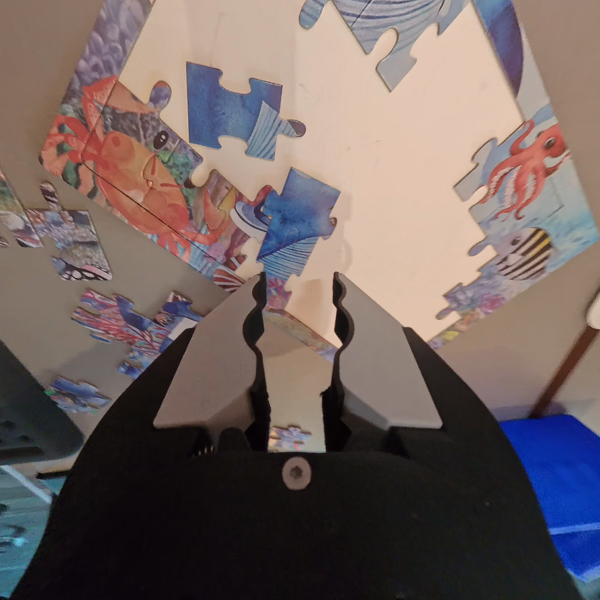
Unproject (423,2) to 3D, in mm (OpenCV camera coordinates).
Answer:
(57, -139, 117)

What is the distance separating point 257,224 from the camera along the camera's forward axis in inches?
6.49

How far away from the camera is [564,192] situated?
0.553 feet

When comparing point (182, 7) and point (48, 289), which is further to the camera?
point (48, 289)

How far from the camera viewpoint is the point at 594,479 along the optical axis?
0.240 m

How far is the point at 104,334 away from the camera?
199mm

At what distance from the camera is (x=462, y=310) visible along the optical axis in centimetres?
21.4

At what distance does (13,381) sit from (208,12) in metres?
0.290

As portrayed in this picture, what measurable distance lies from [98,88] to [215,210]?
0.075 metres

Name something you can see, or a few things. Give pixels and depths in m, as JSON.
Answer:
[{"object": "puzzle board", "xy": [373, 162], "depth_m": 0.151}]

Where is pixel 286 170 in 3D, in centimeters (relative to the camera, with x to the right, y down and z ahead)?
(-0.8, -7.7, 15.1)

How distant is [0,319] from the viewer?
0.611ft

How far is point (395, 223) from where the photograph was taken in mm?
171

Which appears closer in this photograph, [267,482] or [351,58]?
[267,482]

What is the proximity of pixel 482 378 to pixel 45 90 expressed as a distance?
391 mm

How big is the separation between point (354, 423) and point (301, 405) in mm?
207

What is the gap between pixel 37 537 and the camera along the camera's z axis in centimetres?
204.8
